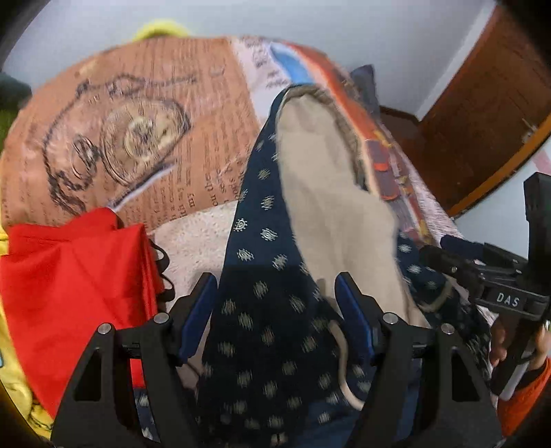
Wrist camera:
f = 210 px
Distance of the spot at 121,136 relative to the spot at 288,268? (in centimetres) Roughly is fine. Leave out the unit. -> 23
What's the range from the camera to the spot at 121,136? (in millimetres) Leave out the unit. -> 178
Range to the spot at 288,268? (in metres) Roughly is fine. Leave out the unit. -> 0.13
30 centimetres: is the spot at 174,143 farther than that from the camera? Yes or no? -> no
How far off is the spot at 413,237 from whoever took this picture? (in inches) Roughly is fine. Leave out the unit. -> 9
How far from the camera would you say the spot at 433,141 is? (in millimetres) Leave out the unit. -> 1397
